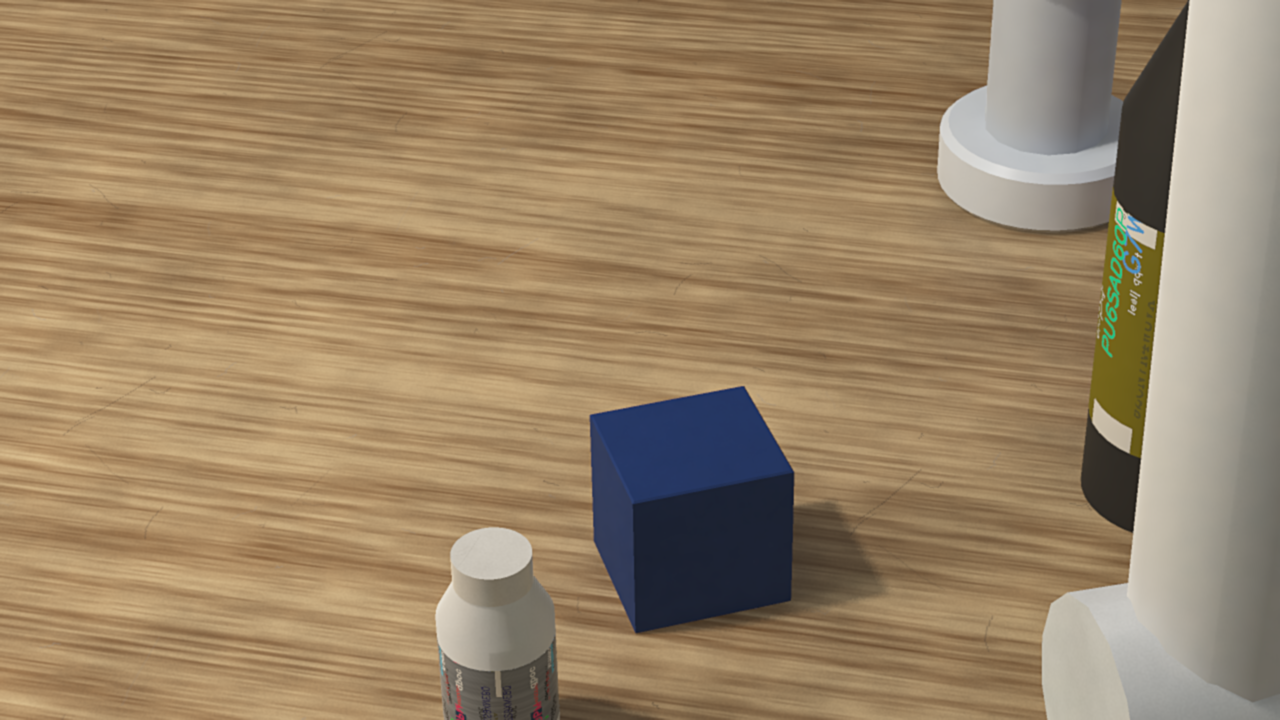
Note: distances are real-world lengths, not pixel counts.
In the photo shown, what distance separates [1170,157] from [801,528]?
0.755 ft

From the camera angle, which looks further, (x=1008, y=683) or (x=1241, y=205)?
(x=1008, y=683)

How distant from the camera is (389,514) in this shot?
41.60 inches

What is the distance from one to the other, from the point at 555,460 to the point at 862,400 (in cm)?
14.7

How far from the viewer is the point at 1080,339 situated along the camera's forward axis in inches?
45.65

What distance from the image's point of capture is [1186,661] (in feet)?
2.369

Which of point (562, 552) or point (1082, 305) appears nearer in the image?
point (562, 552)

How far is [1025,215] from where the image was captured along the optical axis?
4.040 ft

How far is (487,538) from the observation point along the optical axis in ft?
2.934

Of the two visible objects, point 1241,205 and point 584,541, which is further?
point 584,541

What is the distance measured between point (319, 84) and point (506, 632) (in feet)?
1.891

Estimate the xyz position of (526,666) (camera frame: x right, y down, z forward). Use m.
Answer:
(-0.042, 0.113, 0.894)

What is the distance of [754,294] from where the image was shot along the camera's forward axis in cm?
119.6

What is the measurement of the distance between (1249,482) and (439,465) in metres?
0.481

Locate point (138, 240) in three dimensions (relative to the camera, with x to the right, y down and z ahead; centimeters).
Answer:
(-25.8, -6.2, 124.7)

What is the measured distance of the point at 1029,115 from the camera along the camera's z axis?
4.020 ft

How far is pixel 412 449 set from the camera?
109.5cm
